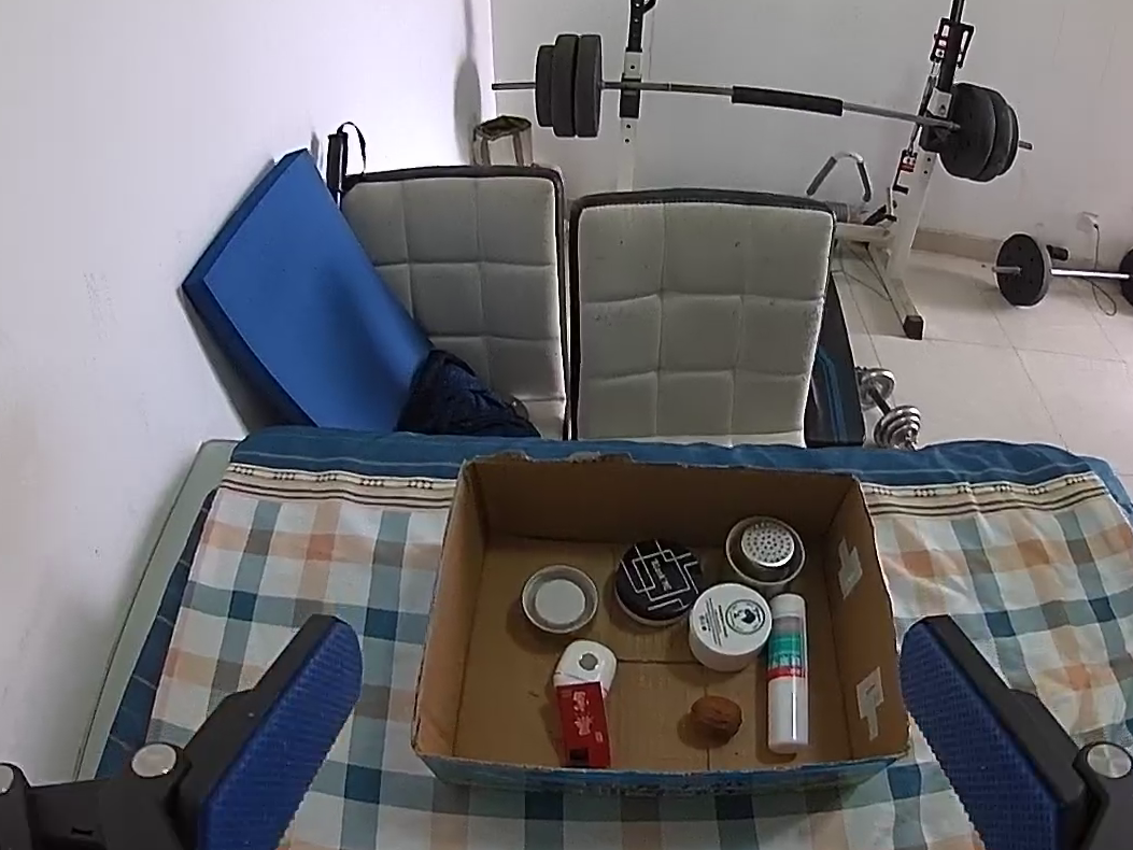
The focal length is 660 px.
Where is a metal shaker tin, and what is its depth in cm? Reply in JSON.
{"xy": [765, 551], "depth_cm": 52.9}
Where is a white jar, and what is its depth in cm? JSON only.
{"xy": [731, 626], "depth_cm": 50.2}
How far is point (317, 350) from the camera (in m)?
0.826
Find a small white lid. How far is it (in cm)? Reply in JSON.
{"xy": [561, 596], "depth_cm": 52.8}
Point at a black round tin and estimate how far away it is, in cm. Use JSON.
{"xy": [657, 580], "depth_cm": 54.2}
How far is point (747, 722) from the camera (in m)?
0.482
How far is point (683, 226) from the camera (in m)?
0.886
